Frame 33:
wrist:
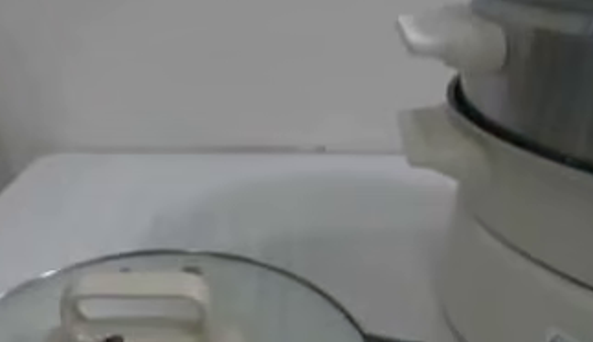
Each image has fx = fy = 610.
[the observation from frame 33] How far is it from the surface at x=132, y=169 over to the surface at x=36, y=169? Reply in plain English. Going straight from the surface at x=132, y=169 to the surface at x=36, y=169 covers 11.4 centimetres.
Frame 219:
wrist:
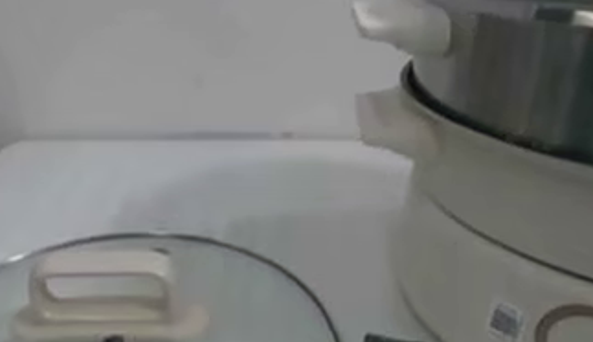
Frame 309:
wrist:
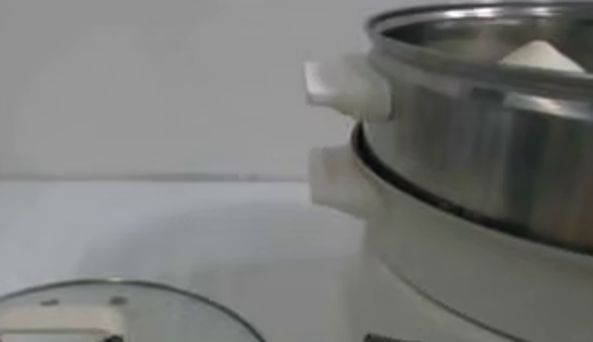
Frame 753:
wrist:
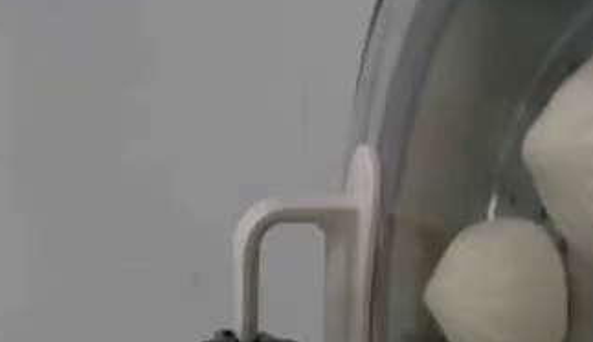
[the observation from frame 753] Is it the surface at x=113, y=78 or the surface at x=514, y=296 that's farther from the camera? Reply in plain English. Of the surface at x=113, y=78 and the surface at x=514, y=296, the one sitting further away is the surface at x=113, y=78.
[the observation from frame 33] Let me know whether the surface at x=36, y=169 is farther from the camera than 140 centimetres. no
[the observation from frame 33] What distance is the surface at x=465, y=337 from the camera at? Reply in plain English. The range from the camera to the surface at x=465, y=337 is 38.1 centimetres.
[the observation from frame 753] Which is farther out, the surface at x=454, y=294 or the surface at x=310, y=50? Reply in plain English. Between the surface at x=454, y=294 and the surface at x=310, y=50, the object deeper in the scene is the surface at x=310, y=50.
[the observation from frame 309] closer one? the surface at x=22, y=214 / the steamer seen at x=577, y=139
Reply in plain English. Of the surface at x=22, y=214 and the steamer seen at x=577, y=139, nearest the camera position is the steamer seen at x=577, y=139.
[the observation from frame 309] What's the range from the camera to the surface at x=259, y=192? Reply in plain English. The camera depth at the surface at x=259, y=192 is 68.2 centimetres.
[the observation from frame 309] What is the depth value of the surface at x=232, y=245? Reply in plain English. The camera depth at the surface at x=232, y=245 is 56.5 centimetres.
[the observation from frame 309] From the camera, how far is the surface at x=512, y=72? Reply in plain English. Measured from the camera, the surface at x=512, y=72 is 26.3 centimetres away.
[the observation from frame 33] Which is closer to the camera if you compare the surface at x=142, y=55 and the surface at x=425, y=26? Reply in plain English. The surface at x=142, y=55 and the surface at x=425, y=26 differ in depth, and the closer of them is the surface at x=425, y=26.
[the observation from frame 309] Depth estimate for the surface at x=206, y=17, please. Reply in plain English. The estimated depth of the surface at x=206, y=17 from the camera is 64.3 centimetres.
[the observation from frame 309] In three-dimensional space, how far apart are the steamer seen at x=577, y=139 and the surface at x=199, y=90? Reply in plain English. Measured point to point, the steamer seen at x=577, y=139 and the surface at x=199, y=90 are 47.7 centimetres apart.
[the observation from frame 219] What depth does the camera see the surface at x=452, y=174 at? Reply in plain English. The distance between the lens and the surface at x=452, y=174 is 34.0 centimetres.
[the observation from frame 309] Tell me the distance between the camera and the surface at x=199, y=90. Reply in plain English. Seen from the camera, the surface at x=199, y=90 lies at a depth of 67.2 centimetres.
